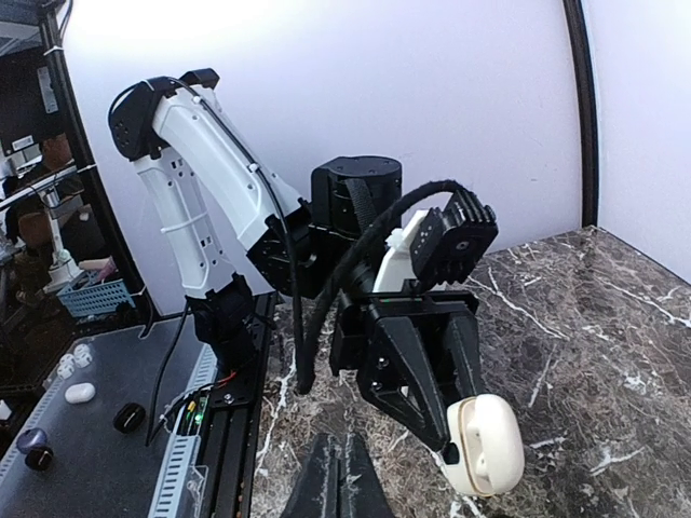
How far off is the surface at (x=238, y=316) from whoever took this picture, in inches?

19.2 inches

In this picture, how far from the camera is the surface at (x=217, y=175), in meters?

0.334 meters

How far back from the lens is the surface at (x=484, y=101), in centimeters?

61.8 centimeters

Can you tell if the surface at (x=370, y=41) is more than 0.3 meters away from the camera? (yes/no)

Yes

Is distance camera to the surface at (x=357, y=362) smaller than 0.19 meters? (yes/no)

No

